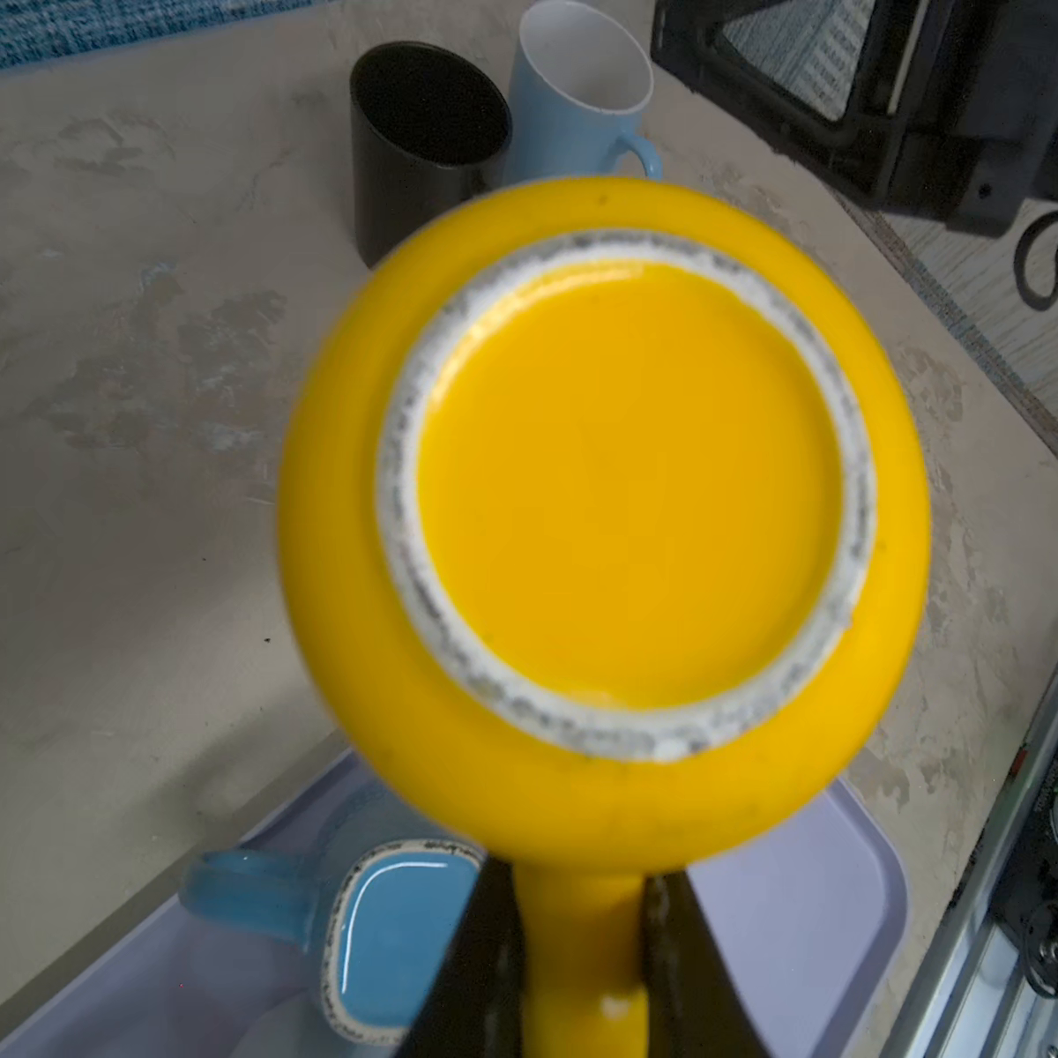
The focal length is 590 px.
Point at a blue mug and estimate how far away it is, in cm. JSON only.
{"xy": [584, 63], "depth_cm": 38.5}
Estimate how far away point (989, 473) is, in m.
0.495
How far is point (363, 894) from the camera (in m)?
0.178
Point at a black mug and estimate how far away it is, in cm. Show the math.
Position in the image: (430, 112)
Edges: (354, 155), (504, 150)
Size in the image = √((504 − 354)² + (155 − 150)²) = 150 px
Actual size ≈ 8.2 cm
Distance from the camera = focal length × actual size / size in the image = 590 × 8.2 / 150 = 32.3 cm
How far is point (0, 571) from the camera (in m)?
0.258
